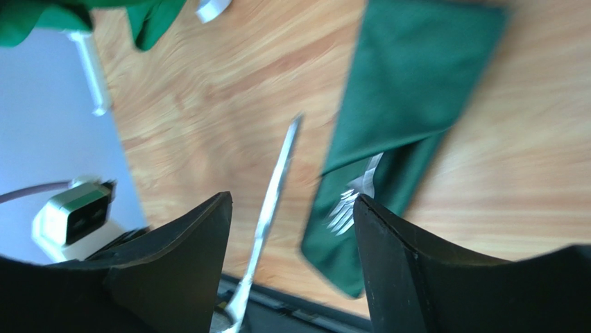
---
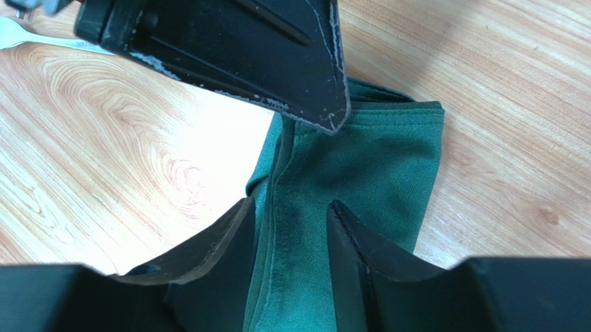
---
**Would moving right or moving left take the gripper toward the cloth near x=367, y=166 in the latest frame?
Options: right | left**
right

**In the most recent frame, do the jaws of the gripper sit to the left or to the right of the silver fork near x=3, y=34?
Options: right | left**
right

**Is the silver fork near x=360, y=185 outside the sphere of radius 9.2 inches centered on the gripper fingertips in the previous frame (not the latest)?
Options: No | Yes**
No

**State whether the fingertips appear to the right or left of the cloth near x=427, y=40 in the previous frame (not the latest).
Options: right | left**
left

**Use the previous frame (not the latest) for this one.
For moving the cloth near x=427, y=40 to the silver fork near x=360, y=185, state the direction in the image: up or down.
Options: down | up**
down

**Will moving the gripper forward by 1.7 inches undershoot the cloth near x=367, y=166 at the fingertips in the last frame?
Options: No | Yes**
No

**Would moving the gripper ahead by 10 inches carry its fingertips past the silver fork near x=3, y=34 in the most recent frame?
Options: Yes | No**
Yes

